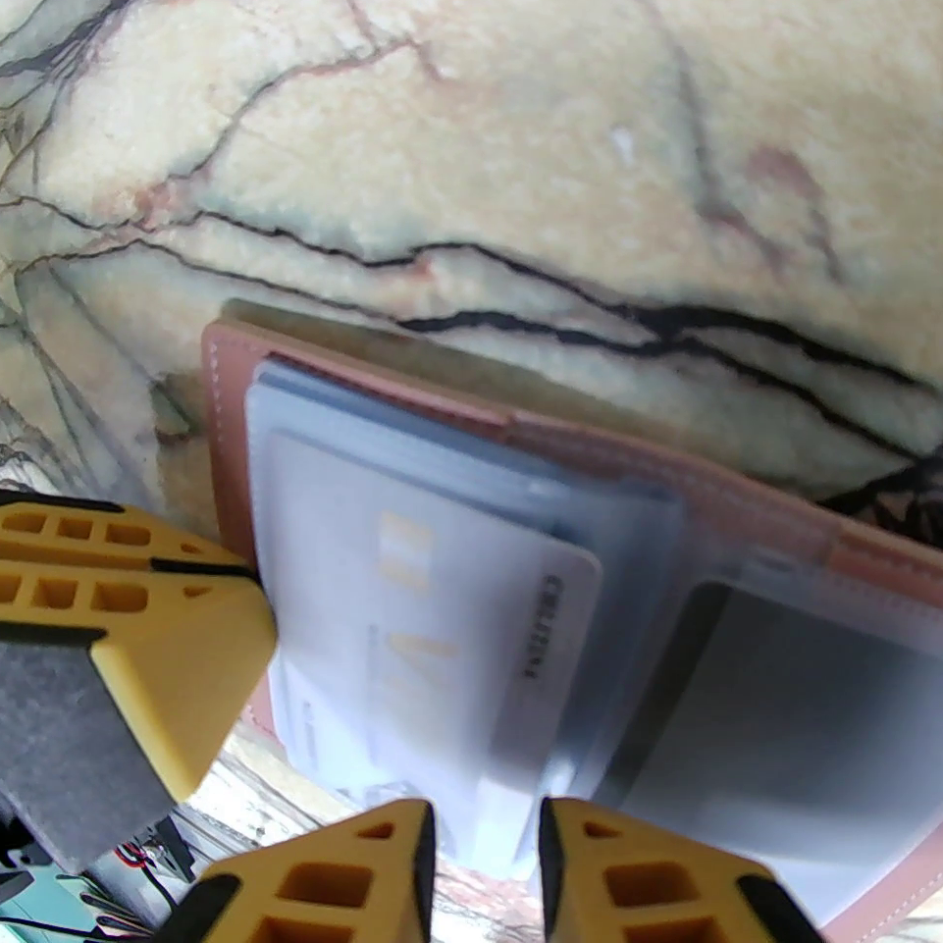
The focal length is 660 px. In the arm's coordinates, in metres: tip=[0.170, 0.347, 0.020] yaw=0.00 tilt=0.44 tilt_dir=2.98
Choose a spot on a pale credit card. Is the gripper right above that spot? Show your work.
Pale credit card: pixel (437, 605)
Where the gripper would land: (527, 743)
Error right in the image ≈ -0.015 m
Error up in the image ≈ 0.022 m
Image right, in the arm's axes = (cos(yaw), sin(yaw)) = (cos(0.00), sin(0.00)) = (1.000, 0.000)
Image up, in the arm's axes = (-sin(yaw), cos(yaw)) = (0.000, 1.000)
Move = error right × image right + error up × image up = -0.015 × (1.000, 0.000) + 0.022 × (0.000, 1.000) = (-0.015, 0.022) m
Target = tip + move = (0.170, 0.347) + (-0.015, 0.022) = (0.155, 0.369) m
Distance to move = √((-0.015)² + 0.022²) = 0.027 m
Lined up (within 0.02 m)? 0.027 ≥ 0.02, so no
